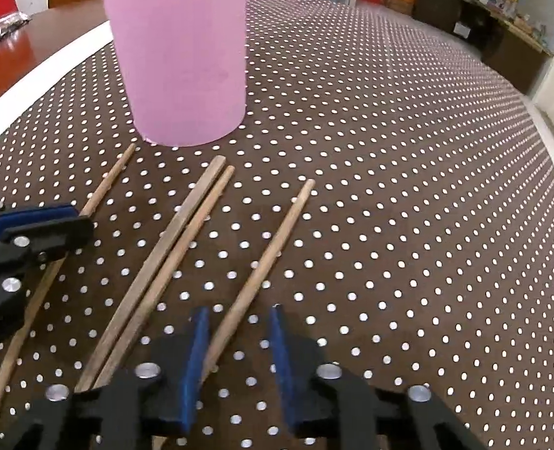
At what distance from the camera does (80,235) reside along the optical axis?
0.420ft

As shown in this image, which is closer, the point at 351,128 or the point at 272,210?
the point at 272,210

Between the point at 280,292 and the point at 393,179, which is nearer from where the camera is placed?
the point at 280,292

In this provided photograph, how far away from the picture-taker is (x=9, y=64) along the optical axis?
27.6cm

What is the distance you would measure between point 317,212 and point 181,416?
0.13 m

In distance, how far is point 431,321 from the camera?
5.55 inches

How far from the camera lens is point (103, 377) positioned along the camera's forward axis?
0.10 m

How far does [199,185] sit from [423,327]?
14.3 cm

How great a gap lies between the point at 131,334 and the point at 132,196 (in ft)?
0.26

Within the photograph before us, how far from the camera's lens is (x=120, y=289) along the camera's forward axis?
126 millimetres

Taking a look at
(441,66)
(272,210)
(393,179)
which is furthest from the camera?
(441,66)

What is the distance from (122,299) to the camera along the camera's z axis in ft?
0.41

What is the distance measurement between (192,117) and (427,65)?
32.6cm

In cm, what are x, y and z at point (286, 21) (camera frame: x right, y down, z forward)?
(2.1, -26.1, 32.5)

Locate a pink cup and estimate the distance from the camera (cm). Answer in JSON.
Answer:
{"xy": [182, 61], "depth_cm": 13.0}

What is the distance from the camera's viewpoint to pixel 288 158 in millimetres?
184

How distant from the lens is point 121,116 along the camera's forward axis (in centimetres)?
19.4

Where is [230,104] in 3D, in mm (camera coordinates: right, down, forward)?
(-27, -74, 173)
